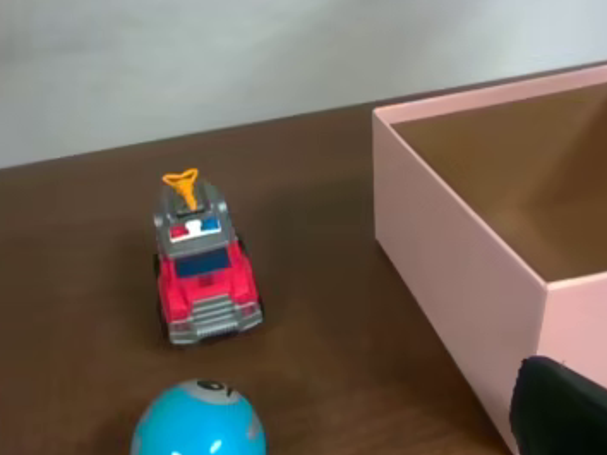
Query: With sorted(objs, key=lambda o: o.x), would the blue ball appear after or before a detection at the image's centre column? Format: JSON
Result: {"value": "before"}
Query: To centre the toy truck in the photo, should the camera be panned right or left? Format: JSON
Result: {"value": "left"}
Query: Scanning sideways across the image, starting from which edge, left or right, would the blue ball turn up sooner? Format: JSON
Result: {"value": "left"}
